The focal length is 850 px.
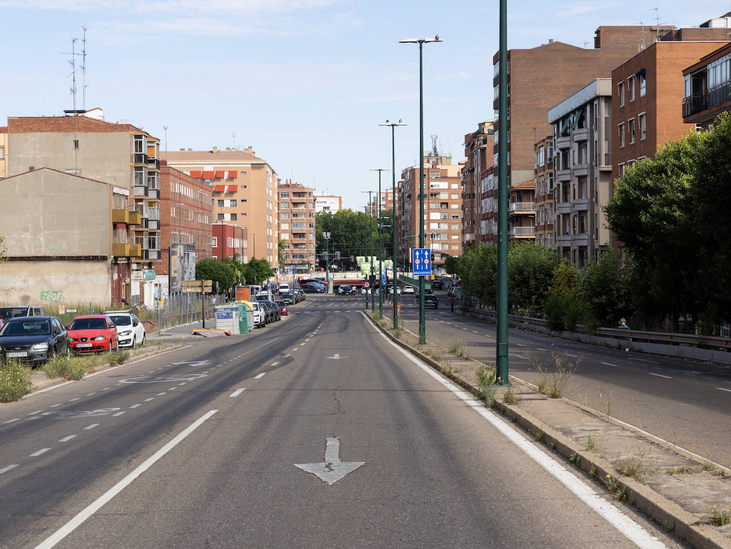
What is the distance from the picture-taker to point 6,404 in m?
16.4

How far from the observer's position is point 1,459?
32.9ft

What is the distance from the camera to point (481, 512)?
6964 millimetres

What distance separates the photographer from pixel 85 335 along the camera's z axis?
99.5ft

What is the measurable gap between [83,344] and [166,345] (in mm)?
6433

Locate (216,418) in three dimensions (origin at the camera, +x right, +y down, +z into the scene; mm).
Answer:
(-2278, 2193, 13006)

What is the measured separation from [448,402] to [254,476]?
649cm

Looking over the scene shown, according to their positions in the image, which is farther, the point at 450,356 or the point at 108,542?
the point at 450,356

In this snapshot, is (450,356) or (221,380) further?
(450,356)

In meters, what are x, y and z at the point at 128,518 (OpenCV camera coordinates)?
(-1.94, 2.00, 6.98)

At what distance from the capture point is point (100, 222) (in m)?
65.0

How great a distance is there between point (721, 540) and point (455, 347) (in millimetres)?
19660

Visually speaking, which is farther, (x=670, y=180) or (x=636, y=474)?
(x=670, y=180)

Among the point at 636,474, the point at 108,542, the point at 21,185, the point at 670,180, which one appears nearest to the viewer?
the point at 108,542

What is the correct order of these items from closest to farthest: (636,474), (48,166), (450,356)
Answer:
(636,474) < (450,356) < (48,166)

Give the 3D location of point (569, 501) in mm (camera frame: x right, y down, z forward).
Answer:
(1752, 1950, 7261)

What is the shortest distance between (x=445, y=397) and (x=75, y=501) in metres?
8.56

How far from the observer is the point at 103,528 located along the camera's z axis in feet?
21.9

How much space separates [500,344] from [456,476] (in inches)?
279

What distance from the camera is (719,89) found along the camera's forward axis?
137ft

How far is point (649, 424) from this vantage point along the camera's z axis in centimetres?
1188

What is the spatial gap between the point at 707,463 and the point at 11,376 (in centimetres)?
1385

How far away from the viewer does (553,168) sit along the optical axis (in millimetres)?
75821
